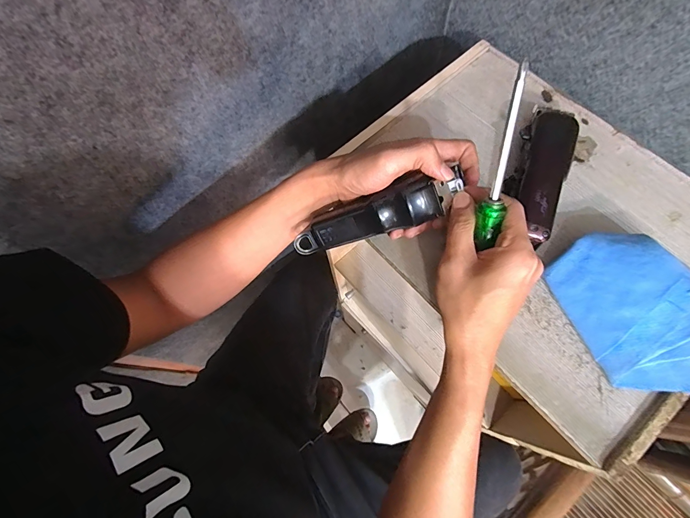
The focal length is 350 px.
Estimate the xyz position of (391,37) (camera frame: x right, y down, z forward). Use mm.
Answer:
(73, -347, 549)

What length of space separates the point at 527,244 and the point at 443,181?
0.288ft

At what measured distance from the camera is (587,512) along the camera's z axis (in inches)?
30.70

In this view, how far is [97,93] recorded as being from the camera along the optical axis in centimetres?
31.6

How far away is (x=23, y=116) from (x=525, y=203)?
45.1 centimetres

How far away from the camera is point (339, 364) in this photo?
1199mm

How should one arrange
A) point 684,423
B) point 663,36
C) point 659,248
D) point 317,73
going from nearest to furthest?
point 659,248, point 663,36, point 317,73, point 684,423

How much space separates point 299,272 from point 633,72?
620 millimetres

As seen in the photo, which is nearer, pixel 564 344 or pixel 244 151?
pixel 564 344

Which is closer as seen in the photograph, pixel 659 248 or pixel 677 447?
pixel 659 248

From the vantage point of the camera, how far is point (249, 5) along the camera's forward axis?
353mm

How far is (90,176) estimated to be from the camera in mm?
364

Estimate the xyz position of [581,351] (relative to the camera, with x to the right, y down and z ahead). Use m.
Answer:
(0.220, 0.086, 0.325)

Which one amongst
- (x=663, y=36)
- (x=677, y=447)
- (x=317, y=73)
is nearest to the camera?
(x=663, y=36)

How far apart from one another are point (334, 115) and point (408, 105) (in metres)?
0.181

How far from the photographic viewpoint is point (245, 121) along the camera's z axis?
0.458 meters

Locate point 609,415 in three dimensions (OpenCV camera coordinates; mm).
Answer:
(231, 137, 305)

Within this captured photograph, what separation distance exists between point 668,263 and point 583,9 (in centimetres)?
29.1

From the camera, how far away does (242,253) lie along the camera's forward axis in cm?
38.4

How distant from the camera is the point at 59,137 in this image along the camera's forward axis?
1.045 ft

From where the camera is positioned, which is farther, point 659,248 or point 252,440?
point 252,440

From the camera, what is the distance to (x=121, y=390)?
26.4cm

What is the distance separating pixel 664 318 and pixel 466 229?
0.176m
